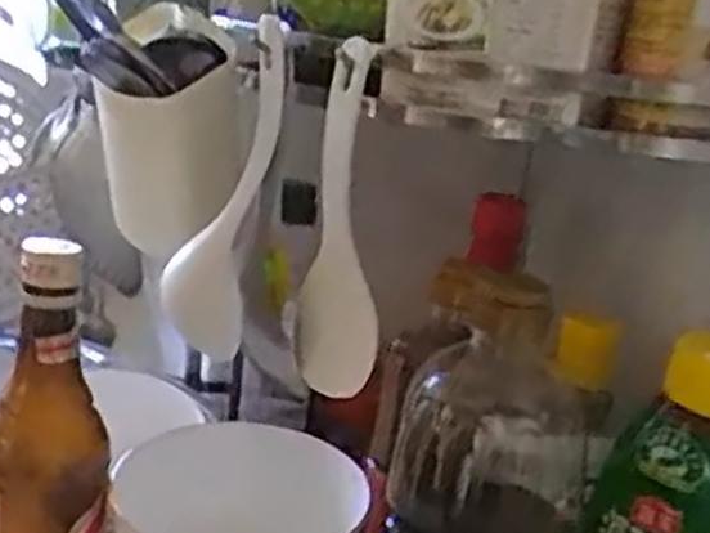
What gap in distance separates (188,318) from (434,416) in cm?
15.4

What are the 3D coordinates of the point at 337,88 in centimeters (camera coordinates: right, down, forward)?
(-0.9, -8.9, 51.9)

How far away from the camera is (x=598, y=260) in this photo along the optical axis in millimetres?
696

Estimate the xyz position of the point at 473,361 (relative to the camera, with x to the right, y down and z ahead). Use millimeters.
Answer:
(56, 45, 486)

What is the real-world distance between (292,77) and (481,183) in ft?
0.655

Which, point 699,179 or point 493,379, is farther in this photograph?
point 699,179

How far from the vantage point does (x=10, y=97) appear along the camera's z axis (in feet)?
3.633

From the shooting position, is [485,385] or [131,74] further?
[131,74]

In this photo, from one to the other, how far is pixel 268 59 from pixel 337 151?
2.42 inches

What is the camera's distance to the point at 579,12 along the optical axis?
0.514 m

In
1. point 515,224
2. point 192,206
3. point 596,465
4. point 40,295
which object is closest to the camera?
point 40,295

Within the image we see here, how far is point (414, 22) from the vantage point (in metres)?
0.544

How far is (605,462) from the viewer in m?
0.534

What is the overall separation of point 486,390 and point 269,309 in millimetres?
147

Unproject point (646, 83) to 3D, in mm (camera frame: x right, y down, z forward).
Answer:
(134, -84, 493)

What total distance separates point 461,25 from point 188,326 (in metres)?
0.217

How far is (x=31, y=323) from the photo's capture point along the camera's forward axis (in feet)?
1.607

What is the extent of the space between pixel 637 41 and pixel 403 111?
0.383ft

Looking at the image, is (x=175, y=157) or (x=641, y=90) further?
(x=175, y=157)

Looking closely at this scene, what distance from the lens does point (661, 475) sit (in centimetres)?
47.4

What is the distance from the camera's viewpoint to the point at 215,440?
58.2 centimetres

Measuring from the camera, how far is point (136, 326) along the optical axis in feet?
3.559

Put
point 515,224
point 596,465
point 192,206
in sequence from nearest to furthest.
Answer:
point 596,465 < point 192,206 < point 515,224
